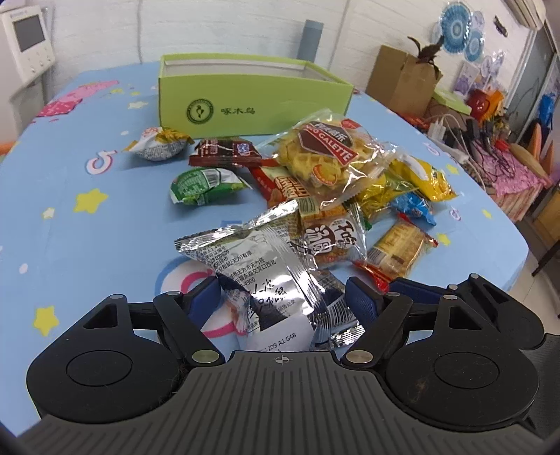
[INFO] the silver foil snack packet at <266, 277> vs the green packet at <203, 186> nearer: The silver foil snack packet
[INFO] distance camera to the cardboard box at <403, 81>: 849 millimeters
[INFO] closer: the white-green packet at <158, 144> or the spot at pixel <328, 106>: The white-green packet at <158, 144>
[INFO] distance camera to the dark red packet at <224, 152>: 253 millimeters
